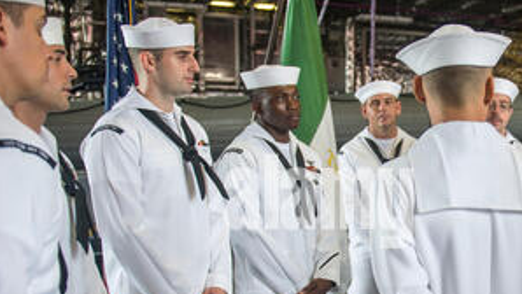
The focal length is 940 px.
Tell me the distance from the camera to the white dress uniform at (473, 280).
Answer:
Approx. 223 cm
